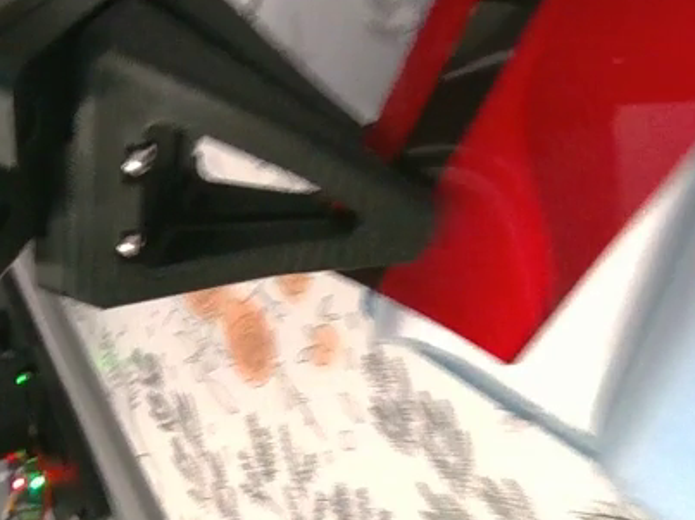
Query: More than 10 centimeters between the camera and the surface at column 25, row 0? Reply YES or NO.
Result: YES
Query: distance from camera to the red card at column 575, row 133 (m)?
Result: Looks like 0.150 meters.
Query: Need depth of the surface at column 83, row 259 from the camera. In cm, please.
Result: Roughly 15.6 centimeters.
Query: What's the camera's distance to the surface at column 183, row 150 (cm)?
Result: Approximately 16.6 centimeters.
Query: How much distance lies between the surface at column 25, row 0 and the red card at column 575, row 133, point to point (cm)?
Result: Somewhere around 10.5 centimeters.
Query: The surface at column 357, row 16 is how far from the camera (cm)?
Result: It's about 21.2 centimeters away.
